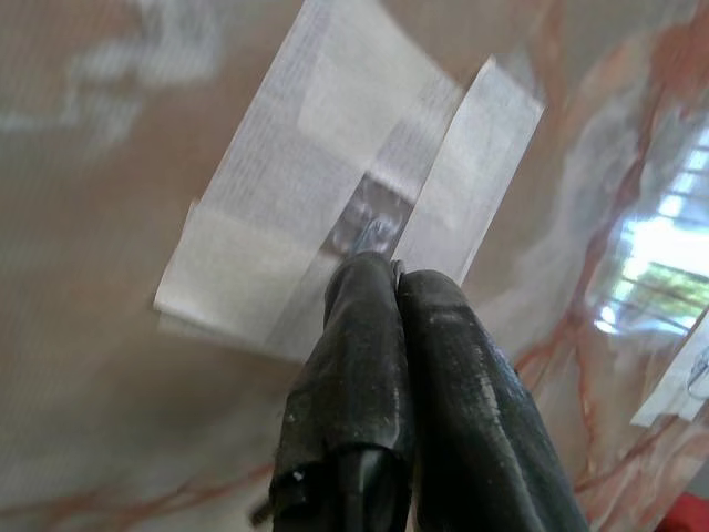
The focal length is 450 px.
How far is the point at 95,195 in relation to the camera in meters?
0.09

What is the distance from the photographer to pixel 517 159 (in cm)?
13.7

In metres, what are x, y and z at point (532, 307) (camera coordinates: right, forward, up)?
(0.071, 0.176, -0.020)

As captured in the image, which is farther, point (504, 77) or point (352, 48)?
point (504, 77)

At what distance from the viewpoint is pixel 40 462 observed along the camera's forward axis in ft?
0.34

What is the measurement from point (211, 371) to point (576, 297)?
0.499 feet

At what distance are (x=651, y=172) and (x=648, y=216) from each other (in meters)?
0.02

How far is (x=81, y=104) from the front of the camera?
79 mm

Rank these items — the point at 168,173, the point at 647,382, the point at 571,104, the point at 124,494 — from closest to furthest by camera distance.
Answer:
1. the point at 168,173
2. the point at 124,494
3. the point at 571,104
4. the point at 647,382

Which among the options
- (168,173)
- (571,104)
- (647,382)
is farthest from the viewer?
(647,382)

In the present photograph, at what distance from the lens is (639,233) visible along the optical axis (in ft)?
0.63

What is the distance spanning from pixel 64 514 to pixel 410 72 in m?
0.14

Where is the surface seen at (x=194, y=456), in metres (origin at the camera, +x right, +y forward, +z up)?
(-0.044, 0.123, -0.055)

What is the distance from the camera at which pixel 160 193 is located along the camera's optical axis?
91mm

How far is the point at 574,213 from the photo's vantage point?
163mm

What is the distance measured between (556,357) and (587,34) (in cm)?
13.5

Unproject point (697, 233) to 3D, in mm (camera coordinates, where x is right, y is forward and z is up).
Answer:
(171, 219, 12)

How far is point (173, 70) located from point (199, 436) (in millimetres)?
92

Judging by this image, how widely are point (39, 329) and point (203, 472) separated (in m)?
0.06

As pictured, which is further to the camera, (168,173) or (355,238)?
(355,238)

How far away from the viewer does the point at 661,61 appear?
15.1 centimetres

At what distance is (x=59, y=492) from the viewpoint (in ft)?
0.35

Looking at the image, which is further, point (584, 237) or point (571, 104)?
point (584, 237)
